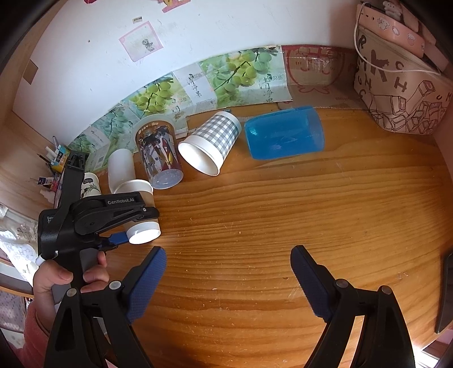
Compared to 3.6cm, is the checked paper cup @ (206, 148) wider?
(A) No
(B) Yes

(B)

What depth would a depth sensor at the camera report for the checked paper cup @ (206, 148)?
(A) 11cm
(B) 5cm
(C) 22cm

(C)

